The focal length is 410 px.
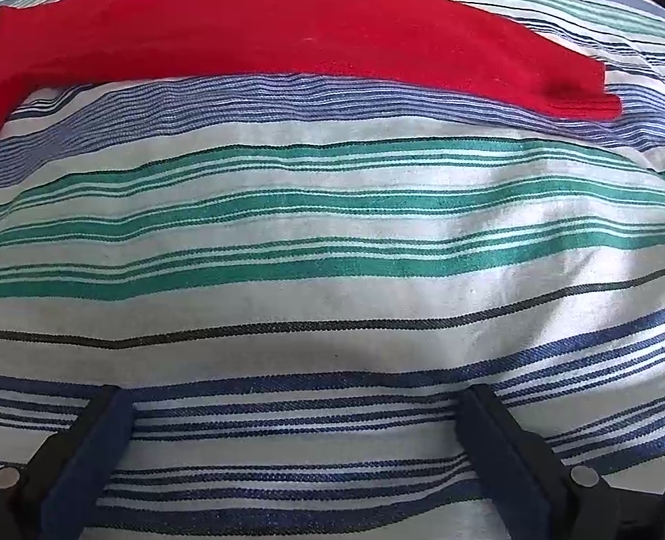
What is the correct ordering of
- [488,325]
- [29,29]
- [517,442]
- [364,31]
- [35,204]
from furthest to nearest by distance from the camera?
1. [29,29]
2. [364,31]
3. [35,204]
4. [488,325]
5. [517,442]

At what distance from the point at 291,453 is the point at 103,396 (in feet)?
0.156

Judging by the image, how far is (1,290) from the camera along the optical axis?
104 millimetres

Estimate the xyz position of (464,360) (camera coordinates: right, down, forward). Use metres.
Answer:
(0.033, 0.022, 0.097)

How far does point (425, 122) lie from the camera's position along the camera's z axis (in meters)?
0.145

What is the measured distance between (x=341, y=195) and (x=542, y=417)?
0.084m

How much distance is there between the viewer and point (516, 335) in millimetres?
99

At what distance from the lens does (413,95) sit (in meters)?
0.155

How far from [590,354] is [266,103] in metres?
0.141

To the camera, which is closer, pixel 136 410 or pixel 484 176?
pixel 136 410

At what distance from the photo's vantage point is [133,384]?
0.092 m

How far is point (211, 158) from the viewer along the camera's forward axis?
133 mm

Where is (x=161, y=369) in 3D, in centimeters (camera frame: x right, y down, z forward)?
(-4.2, 2.5, 9.4)

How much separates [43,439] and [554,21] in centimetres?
34.5

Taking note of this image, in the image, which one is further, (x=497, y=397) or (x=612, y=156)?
(x=612, y=156)

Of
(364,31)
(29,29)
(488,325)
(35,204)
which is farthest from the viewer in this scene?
(29,29)

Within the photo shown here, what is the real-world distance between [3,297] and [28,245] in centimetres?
2.1

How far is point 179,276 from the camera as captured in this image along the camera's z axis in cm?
10.7

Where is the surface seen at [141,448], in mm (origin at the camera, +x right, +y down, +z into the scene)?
(-46, 44, 87)

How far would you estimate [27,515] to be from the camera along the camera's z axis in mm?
50

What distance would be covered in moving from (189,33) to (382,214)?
0.518 ft

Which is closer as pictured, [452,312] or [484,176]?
[452,312]

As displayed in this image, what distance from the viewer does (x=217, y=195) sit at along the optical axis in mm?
124
